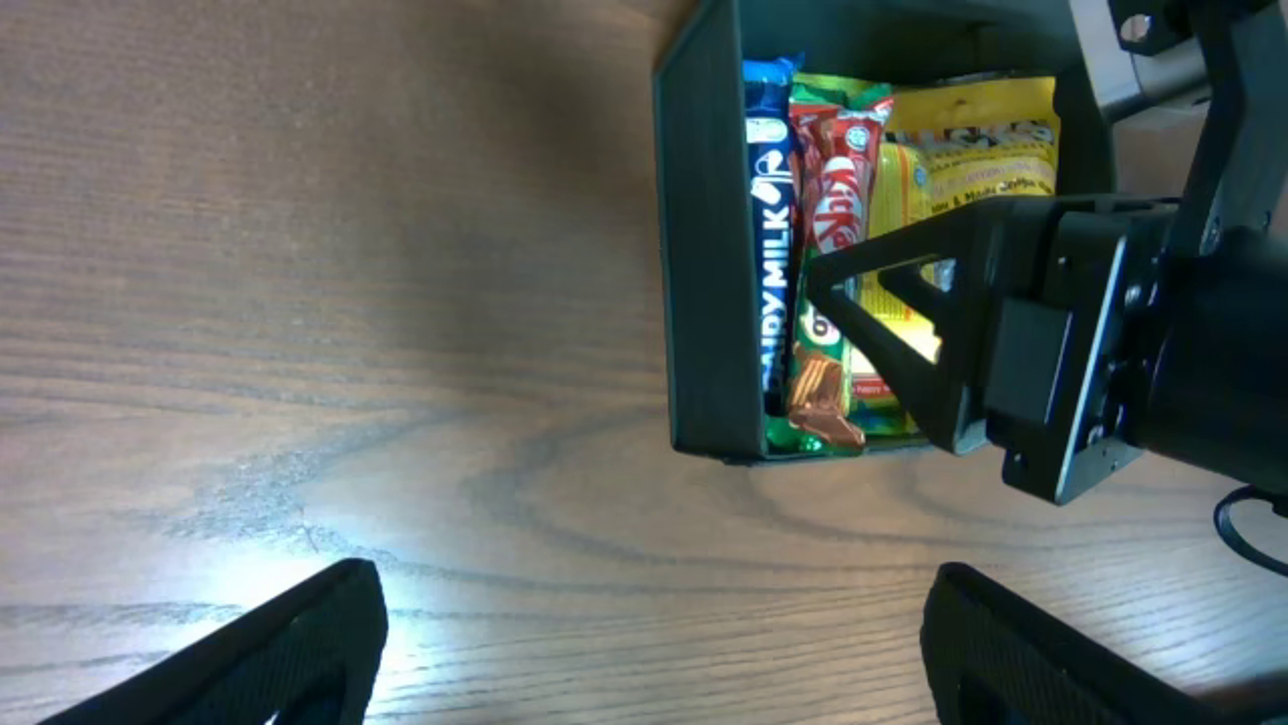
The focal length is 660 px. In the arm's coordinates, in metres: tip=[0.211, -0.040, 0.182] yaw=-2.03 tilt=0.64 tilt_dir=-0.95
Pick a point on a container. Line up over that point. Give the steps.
Container: at (900, 41)
Where the gripper would land: (496, 482)
Offset right in the picture ~ 0.161 m
Offset up in the picture ~ 0.195 m
Picture right, in the arm's axes = (cos(yaw), sin(yaw)) = (cos(-2.03), sin(-2.03)) = (-0.443, -0.896)
Picture up, in the arm's axes = (-sin(yaw), cos(yaw)) = (0.896, -0.443)
Move = offset right * picture right + offset up * picture up = 0.161 * (-0.443, -0.896) + 0.195 * (0.896, -0.443) = (0.103, -0.231) m
Goal = tip + move = (0.211, -0.040) + (0.103, -0.231) = (0.314, -0.271) m
Distance to move = sqrt(0.103**2 + (-0.231)**2) = 0.253 m
Already lined up (within 0.02 m)? 0.253 >= 0.02, so no
